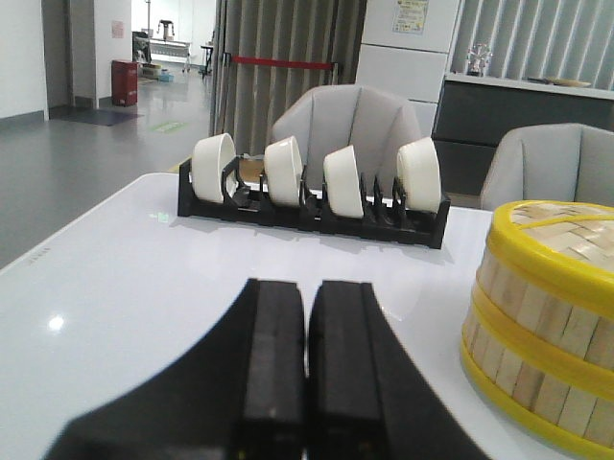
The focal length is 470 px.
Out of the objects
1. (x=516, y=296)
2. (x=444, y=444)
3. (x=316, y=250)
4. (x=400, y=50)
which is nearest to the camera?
(x=444, y=444)

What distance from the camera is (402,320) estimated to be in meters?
0.508

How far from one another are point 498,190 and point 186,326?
759 mm

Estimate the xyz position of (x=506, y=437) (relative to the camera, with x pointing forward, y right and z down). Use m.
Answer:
(0.364, 0.152, 0.176)

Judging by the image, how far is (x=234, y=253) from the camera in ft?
2.026

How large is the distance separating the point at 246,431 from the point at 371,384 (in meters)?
0.022

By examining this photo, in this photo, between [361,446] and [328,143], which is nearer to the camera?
[361,446]

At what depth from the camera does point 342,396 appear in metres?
0.076

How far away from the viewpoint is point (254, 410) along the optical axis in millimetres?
73

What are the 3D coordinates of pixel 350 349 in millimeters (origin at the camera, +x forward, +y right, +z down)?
(87, 8, 26)

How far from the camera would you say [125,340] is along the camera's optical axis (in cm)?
42.4

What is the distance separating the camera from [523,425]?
1.224ft

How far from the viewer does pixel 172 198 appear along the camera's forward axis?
2.597 feet

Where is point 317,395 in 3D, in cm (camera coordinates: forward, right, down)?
(7.8, 0.2, 3.1)

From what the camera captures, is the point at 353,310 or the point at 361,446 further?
the point at 353,310

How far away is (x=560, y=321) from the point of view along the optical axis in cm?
34.1

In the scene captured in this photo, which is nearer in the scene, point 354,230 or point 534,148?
point 354,230

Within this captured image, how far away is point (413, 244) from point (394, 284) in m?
0.143

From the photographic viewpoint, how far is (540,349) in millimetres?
355

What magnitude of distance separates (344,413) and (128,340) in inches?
15.69

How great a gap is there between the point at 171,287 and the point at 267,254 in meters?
0.145

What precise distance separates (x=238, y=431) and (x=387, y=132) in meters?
1.468

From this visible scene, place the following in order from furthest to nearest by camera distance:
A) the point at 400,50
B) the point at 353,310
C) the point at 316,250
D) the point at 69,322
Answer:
1. the point at 400,50
2. the point at 316,250
3. the point at 69,322
4. the point at 353,310
